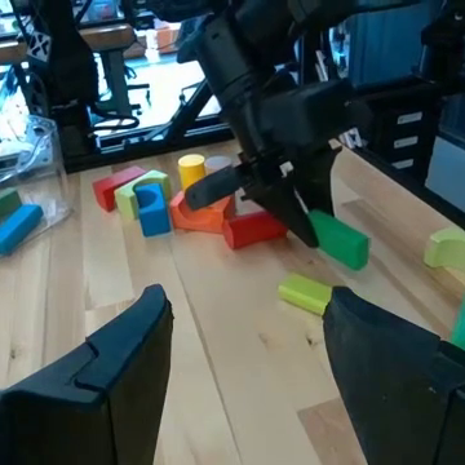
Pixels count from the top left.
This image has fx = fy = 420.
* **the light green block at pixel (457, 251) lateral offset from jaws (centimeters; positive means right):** +19.7
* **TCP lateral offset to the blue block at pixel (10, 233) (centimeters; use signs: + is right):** -22.3
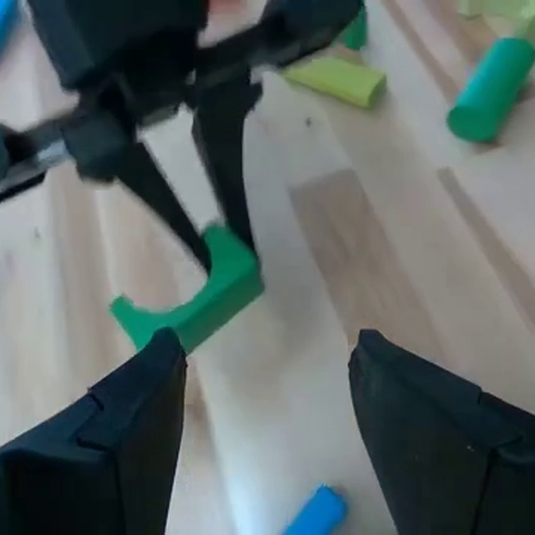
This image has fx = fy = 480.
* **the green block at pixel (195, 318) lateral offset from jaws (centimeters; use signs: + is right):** -2.1
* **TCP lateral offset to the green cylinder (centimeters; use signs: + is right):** +14.5
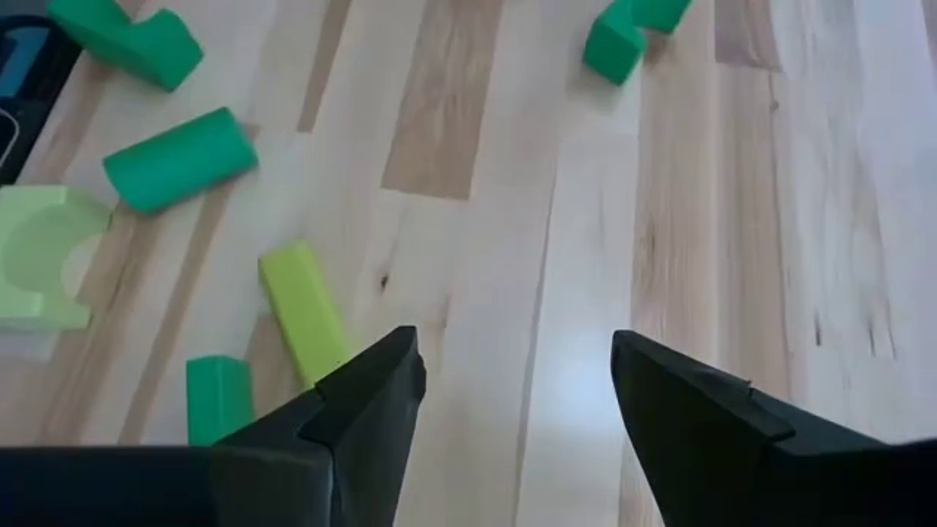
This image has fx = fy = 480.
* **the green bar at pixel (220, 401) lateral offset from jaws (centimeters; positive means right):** -11.3
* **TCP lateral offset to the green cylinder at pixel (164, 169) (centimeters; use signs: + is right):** -15.7
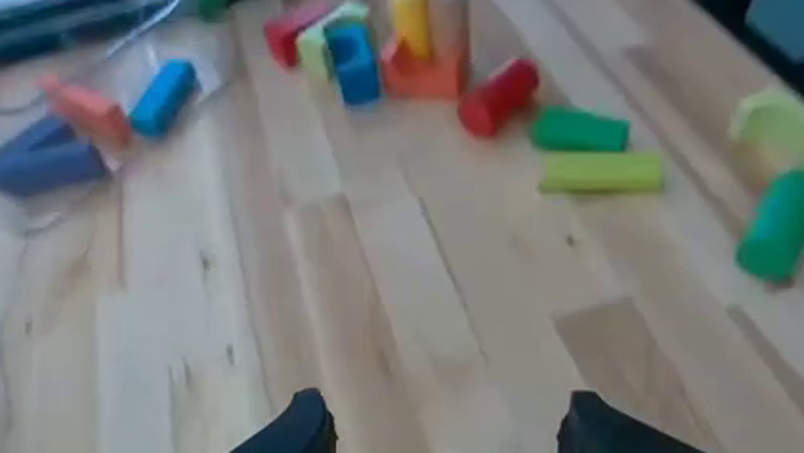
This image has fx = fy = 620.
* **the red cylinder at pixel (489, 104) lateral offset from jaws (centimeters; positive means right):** +5.8
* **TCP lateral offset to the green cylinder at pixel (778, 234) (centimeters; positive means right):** +19.8
